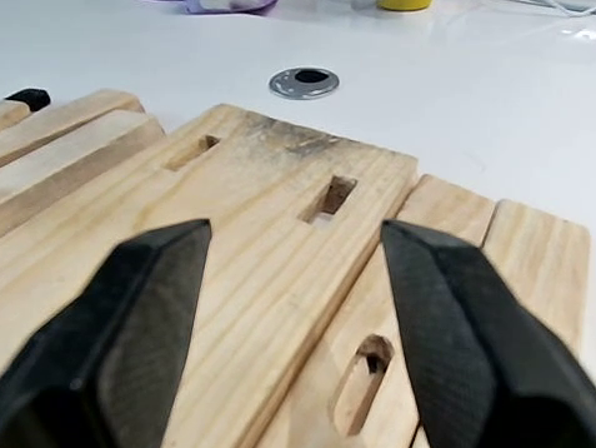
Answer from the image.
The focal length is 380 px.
Next: the point at x=306, y=432 or the point at x=412, y=172, which is closer to the camera?
Answer:
The point at x=306, y=432.
Find the distance between the point at x=66, y=267 and the camera.
Answer:
Around 14.7 cm.
Which is at less depth: the point at x=434, y=75 or the point at x=372, y=406?
Answer:
The point at x=372, y=406.
Range to the point at x=66, y=51?
Answer:
Around 38.6 cm.
the point at x=307, y=114 further than 12 cm from cam
Answer:
Yes.
